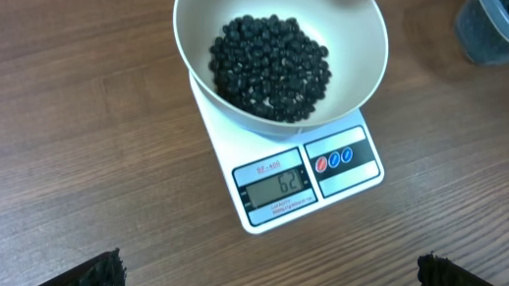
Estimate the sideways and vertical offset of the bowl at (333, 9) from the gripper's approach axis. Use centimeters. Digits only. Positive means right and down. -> +5.1, -6.7
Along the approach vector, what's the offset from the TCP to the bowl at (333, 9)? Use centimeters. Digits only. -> 25.8
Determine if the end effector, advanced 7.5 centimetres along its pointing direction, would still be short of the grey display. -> Yes.
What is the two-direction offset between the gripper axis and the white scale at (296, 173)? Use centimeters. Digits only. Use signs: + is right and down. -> +1.6, +7.1
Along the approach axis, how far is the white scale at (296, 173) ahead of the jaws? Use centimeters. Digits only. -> 19.2
